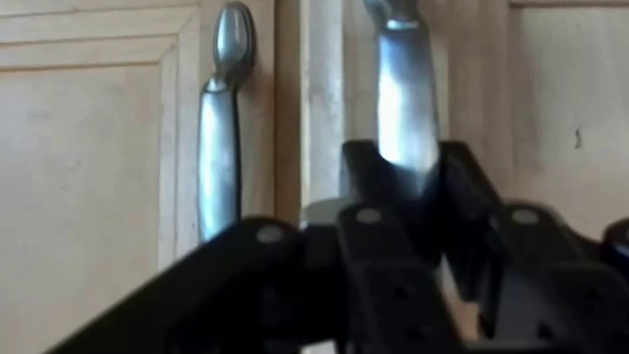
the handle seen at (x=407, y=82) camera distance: 168 millimetres
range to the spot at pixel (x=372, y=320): 93 millimetres
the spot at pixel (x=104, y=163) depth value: 247 millimetres
